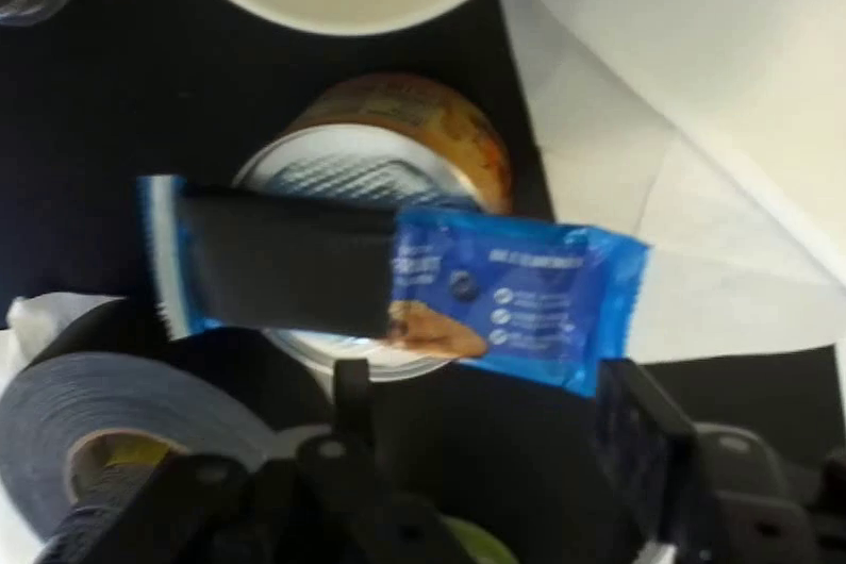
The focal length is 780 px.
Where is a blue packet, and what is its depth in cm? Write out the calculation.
Location: (513, 287)
Edge pixels: (392, 266), (628, 320)
Apparent size = sqrt((628 - 392)**2 + (320 - 266)**2) = 242 px
True size ~ 5.7 cm
Distance = focal length * true size / apparent size = 780 * 5.7 / 242 = 18.4 cm
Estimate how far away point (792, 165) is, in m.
0.247
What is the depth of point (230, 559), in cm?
11.2
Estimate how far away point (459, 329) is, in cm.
19.2
